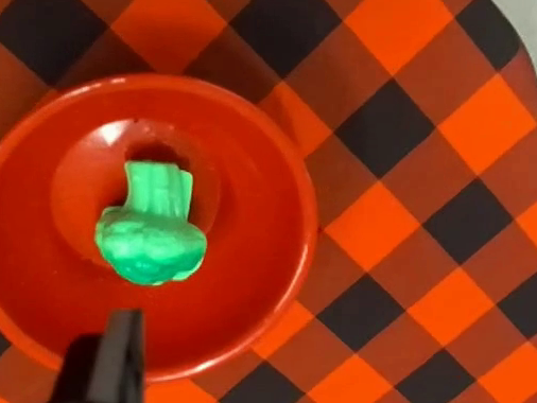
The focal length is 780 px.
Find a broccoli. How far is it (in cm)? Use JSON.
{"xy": [152, 233], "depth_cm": 36.6}
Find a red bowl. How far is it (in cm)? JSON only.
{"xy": [255, 238], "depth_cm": 40.2}
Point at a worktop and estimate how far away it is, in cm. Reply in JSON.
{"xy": [449, 121], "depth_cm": 41.2}
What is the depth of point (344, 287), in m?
0.451
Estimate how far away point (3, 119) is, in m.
0.379
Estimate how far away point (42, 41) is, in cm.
36.5
